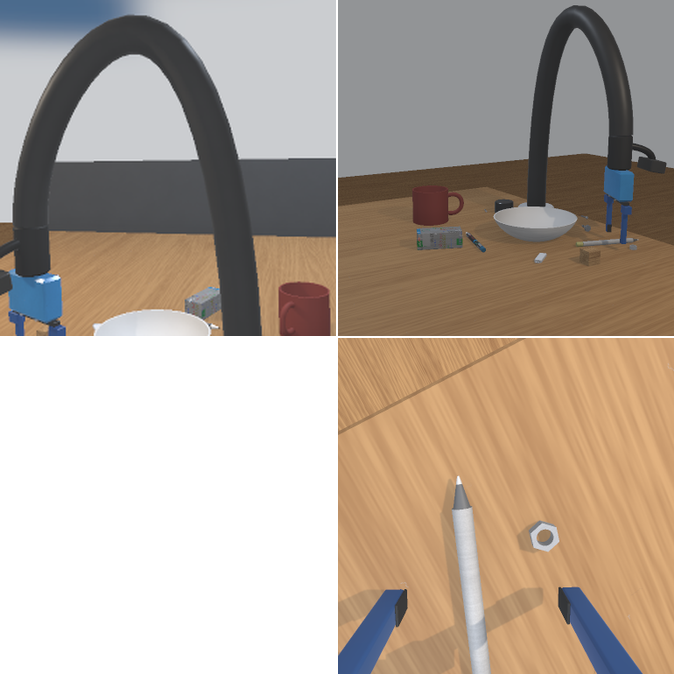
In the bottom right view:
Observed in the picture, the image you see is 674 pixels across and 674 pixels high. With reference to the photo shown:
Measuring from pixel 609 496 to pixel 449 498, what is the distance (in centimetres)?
8.0

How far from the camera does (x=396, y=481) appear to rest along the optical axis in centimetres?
14.7

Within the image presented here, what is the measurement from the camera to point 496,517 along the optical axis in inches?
6.04

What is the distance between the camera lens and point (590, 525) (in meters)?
0.158

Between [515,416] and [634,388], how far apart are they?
5.7 centimetres

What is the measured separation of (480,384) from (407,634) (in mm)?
132

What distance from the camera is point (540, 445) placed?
0.489ft

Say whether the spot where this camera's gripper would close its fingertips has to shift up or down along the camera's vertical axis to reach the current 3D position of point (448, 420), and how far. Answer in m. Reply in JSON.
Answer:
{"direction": "up", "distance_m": 0.083}

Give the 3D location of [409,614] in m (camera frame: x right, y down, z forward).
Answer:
(-0.051, 0.057, 0.159)

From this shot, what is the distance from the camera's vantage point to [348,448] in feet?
0.467

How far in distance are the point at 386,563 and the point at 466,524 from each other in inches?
1.89

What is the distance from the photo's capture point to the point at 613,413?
149 millimetres

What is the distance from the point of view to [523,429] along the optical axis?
5.79 inches

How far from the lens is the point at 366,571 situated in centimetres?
15.3

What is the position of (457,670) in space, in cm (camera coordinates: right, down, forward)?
(-2.7, 9.0, 16.6)

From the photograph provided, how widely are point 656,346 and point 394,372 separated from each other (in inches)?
30.00

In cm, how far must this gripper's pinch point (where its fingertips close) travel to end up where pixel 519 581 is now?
2.5

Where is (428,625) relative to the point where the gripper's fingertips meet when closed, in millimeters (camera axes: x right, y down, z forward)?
(-30, 21, 18)

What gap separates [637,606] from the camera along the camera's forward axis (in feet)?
0.548

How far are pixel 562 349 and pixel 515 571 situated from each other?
10.9cm

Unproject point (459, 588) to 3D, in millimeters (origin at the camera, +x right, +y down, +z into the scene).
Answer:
(-24, 43, 158)
